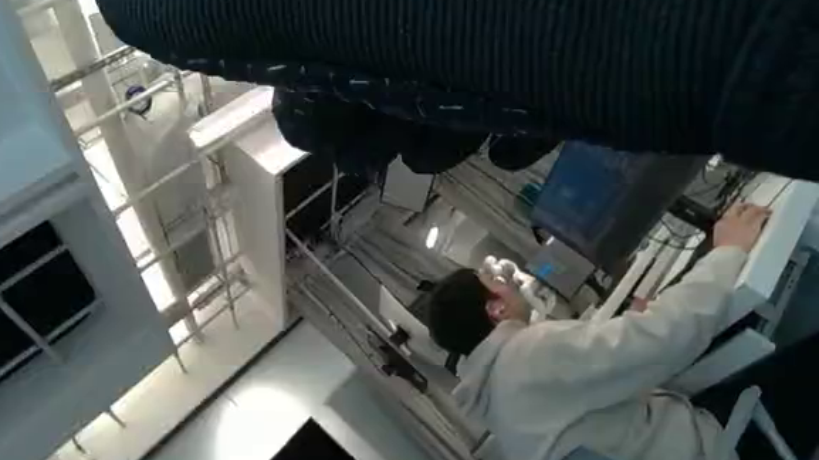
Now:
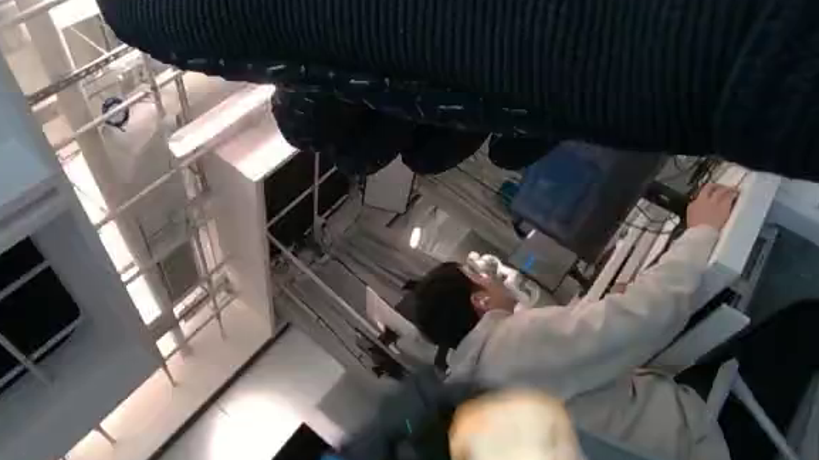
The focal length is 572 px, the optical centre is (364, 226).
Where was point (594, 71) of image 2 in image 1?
on the gripper
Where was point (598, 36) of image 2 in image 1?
on the gripper
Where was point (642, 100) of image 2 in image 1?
on the gripper
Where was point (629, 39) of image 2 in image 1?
on the gripper
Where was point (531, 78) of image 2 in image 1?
on the gripper
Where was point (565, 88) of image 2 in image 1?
on the gripper
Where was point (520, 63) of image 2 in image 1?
on the gripper
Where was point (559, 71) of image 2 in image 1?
on the gripper
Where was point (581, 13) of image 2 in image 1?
on the gripper
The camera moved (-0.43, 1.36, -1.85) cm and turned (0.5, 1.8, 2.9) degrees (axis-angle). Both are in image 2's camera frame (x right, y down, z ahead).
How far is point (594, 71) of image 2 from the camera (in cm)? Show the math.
Same point in image 1: it moves with the camera, so can't triangulate
Depth by eye ≈ 6.7 cm
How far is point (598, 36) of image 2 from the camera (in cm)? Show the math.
Same point in image 1: it moves with the camera, so can't triangulate
Depth by eye ≈ 6.5 cm
